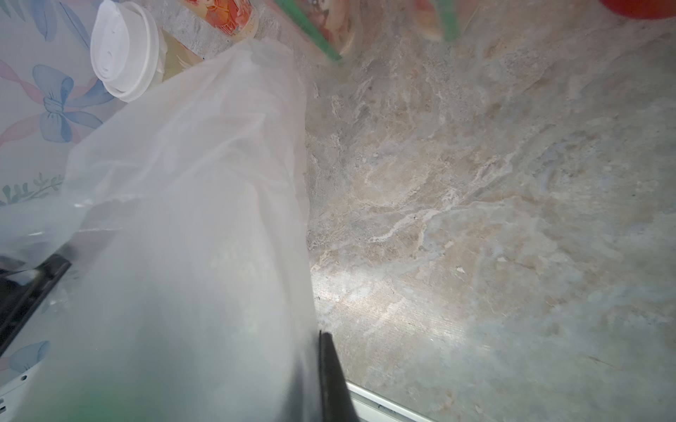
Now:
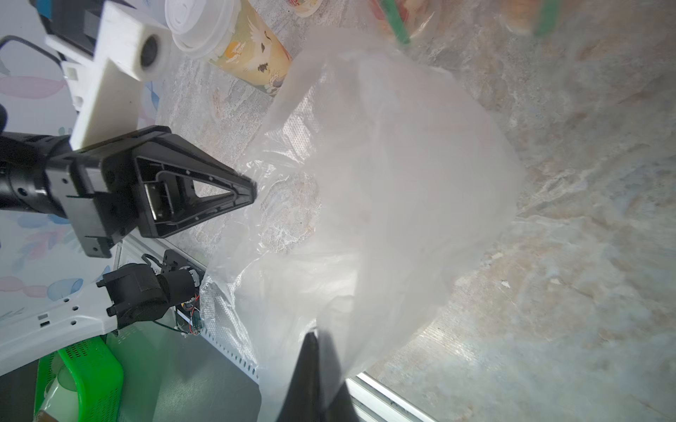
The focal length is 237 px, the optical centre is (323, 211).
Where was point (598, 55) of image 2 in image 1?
[501, 52]
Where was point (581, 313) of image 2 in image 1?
[528, 285]
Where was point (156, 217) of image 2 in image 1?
moved
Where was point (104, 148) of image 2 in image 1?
moved
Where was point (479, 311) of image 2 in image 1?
[442, 300]
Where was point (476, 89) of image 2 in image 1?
[406, 93]
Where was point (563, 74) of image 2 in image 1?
[476, 71]
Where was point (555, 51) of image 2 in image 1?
[466, 52]
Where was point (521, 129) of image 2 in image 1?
[450, 125]
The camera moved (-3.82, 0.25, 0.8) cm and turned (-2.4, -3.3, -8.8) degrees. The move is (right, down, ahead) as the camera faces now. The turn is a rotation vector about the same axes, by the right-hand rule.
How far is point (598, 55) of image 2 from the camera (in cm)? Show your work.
Same point in image 1: (501, 52)
Lens distortion: small, but non-square pixels can throw off triangulation
Depth ≈ 23.8 cm
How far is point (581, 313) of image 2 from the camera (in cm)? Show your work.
Same point in image 1: (528, 285)
Lens distortion: small
Without the rotation = (528, 285) rotated by (2.4, 3.3, 8.8) degrees = (536, 310)
Shift in x = 536 − 581 = -45 px
Pixels from centre = 536 − 323 = 213 px
Depth = (focal length × move right − pixels from centre × move ahead) ÷ shift = (237 × (-3.82) − 213 × 0.8) ÷ (-45) = (-905.34 − 170.4) ÷ (-45) = -1075.74 ÷ (-45) = 23.9 cm
